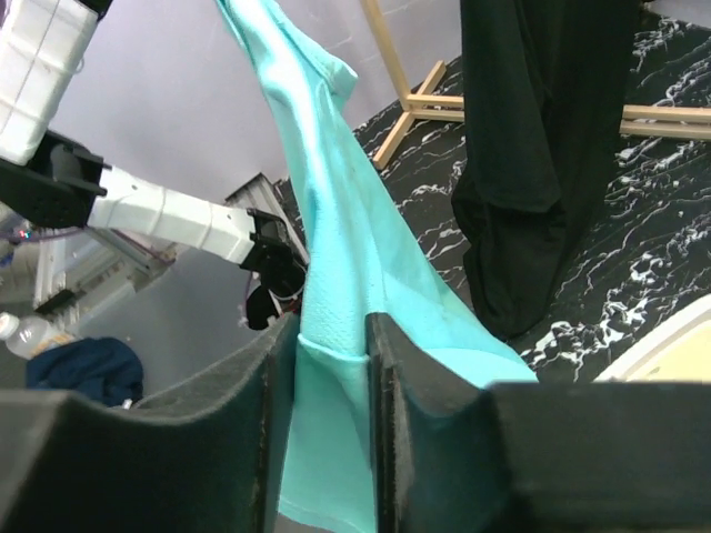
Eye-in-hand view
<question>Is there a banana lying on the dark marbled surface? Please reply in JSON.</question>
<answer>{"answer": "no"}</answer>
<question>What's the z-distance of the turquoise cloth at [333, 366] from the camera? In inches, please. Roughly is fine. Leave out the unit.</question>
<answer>5</answer>
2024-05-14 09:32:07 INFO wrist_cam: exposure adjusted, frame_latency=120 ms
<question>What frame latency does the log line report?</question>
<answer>120 ms</answer>
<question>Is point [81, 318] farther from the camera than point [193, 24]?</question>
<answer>yes</answer>
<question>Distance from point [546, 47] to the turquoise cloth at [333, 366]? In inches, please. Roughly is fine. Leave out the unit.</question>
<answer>17</answer>
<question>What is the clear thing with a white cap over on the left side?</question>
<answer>It is a plastic bottle.</answer>
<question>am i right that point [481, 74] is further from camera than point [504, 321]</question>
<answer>no</answer>
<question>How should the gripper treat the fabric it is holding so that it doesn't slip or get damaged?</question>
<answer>Keep a firm but gentle pinch on the fabric and move it slowly so it doesn't snag or slide out.</answer>
